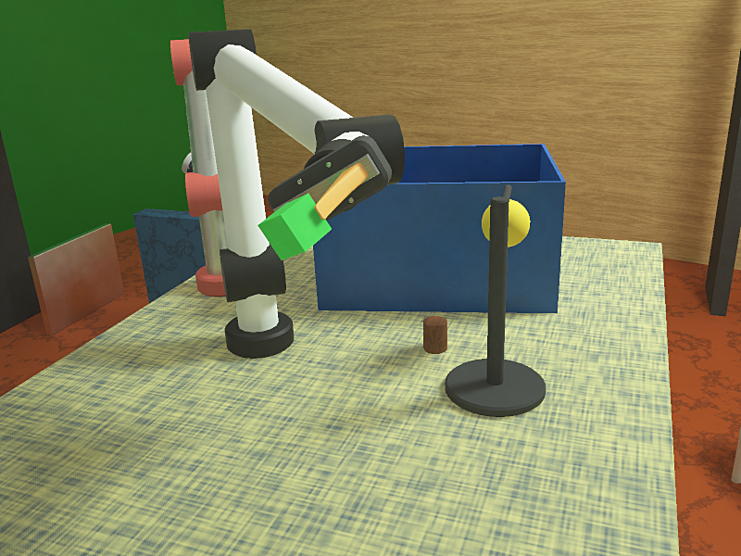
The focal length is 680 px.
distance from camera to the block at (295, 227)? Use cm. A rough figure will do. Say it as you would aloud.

Fifty-three centimetres

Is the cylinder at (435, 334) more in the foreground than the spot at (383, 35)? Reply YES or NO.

YES

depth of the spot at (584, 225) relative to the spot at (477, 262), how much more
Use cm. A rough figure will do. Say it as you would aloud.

Two hundred ninety-one centimetres

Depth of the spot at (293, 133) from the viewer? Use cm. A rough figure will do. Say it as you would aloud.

Eighty-three centimetres

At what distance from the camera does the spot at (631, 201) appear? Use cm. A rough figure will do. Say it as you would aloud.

Three hundred eighty-one centimetres

